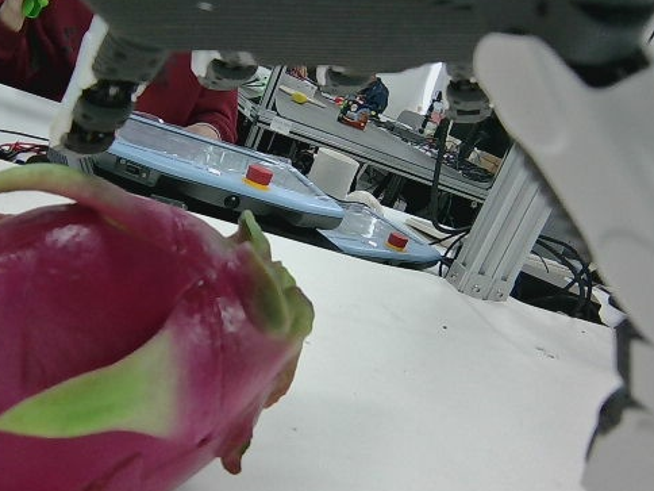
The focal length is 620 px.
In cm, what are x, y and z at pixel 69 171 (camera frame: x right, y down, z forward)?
(-7.6, -2.2, 18.0)

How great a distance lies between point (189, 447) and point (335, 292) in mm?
351

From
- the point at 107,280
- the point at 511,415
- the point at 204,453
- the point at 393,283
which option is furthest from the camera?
the point at 393,283

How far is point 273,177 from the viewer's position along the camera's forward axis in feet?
2.52

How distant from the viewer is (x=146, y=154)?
63.8 cm

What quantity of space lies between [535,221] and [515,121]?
60.5cm

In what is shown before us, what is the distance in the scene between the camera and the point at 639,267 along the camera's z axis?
76mm

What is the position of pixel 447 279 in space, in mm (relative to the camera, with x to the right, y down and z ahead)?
(132, 37, 696)

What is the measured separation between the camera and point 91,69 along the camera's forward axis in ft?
0.45

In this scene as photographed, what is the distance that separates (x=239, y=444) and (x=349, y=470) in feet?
0.40

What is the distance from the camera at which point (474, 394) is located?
1.471 ft

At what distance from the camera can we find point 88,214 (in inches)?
7.05

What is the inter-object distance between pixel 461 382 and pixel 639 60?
0.41 m

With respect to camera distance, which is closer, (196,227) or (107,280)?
(107,280)

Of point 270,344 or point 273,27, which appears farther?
point 270,344

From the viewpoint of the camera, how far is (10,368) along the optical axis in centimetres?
14.9

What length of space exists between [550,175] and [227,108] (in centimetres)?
135.0

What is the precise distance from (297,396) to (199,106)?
1073mm

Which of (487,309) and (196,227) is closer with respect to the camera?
(196,227)

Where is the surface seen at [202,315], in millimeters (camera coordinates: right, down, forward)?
(-34, 19, 171)

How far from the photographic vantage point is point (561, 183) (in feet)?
0.26

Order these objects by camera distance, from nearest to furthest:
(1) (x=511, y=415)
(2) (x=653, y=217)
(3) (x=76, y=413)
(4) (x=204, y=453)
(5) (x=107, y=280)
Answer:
1. (2) (x=653, y=217)
2. (3) (x=76, y=413)
3. (5) (x=107, y=280)
4. (4) (x=204, y=453)
5. (1) (x=511, y=415)

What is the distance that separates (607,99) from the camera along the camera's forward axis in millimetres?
73
